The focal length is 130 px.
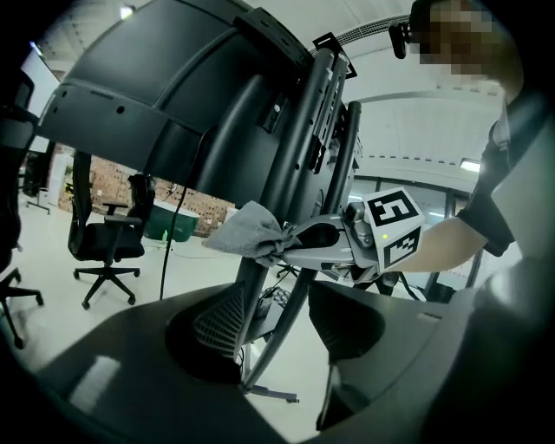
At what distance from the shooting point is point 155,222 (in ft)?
5.876

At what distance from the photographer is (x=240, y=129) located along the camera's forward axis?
0.741ft

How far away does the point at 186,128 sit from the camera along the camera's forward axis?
0.182m

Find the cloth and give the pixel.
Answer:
(247, 237)

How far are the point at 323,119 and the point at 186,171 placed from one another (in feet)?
1.129

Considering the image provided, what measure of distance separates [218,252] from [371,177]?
154.64 inches

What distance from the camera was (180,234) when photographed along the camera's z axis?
212.6 centimetres

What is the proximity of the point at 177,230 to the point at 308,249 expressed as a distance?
8.735 ft

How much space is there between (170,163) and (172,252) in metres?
2.131

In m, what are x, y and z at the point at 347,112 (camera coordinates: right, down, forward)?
(0.250, -0.382, 0.354)

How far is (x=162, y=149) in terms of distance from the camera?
6.55 inches

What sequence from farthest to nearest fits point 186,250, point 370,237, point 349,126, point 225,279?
point 186,250 → point 225,279 → point 349,126 → point 370,237

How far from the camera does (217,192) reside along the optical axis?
22.8cm

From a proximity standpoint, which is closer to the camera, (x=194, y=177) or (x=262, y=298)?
(x=194, y=177)

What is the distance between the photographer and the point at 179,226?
82.30 inches

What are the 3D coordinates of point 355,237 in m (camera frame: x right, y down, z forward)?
(0.107, 0.024, 0.162)

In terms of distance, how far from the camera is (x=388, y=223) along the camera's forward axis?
12.3 centimetres

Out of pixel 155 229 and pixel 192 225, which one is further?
pixel 192 225
